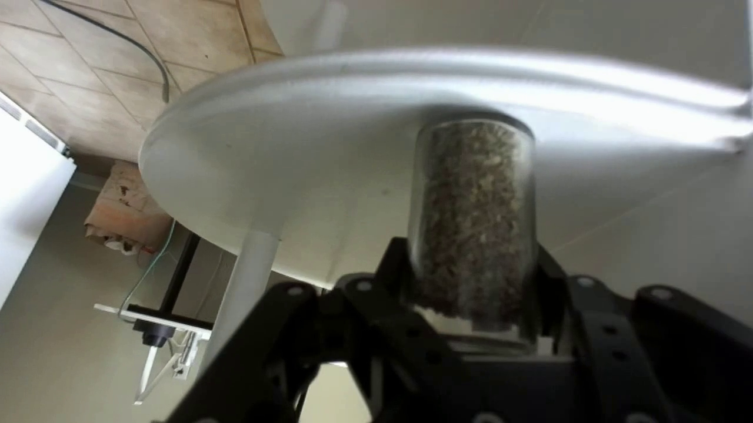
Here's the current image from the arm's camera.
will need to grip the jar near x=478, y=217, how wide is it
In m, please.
0.042 m.
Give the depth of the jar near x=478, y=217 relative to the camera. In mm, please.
137 mm.
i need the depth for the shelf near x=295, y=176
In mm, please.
236 mm.
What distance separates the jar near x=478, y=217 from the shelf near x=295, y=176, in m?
0.128 m.
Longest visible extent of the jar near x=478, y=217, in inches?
2.9 in.
